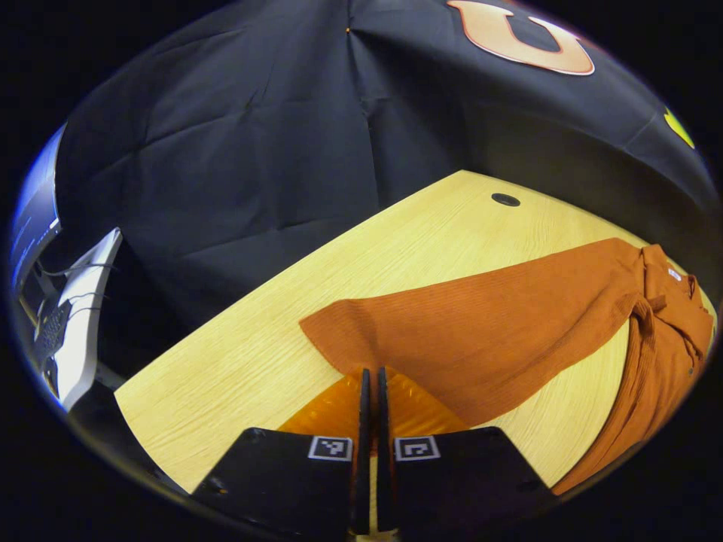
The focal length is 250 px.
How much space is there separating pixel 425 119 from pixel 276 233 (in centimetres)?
44.4

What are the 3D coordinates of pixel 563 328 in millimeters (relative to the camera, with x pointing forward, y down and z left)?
(139, 53, -163)

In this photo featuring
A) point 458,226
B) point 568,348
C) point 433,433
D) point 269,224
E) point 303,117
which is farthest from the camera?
point 269,224

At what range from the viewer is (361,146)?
1.561 feet

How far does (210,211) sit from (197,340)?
411mm

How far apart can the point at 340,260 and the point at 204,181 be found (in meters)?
0.42

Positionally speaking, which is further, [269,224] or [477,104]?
[269,224]

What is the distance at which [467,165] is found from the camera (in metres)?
0.43

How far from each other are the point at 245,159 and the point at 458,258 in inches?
18.44

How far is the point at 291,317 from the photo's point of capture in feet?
0.59

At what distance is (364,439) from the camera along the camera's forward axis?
69 mm

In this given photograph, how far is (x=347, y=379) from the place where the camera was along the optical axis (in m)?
0.12

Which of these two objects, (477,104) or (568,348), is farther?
(477,104)

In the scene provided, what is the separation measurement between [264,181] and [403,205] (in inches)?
12.76

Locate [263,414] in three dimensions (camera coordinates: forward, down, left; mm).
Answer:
(116, 100, 64)

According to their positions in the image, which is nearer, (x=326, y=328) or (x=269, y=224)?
(x=326, y=328)

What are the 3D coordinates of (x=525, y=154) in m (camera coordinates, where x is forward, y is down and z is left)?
(0.324, -0.253, -0.301)

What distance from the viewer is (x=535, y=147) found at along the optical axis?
29.9 centimetres

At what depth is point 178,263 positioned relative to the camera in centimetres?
48.0

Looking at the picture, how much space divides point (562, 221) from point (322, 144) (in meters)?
0.49

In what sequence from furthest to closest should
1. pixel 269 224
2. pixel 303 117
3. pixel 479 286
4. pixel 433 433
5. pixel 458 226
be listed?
pixel 269 224
pixel 303 117
pixel 458 226
pixel 479 286
pixel 433 433

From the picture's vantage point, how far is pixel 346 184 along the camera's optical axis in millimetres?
518

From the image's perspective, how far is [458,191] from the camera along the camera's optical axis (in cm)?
35.2
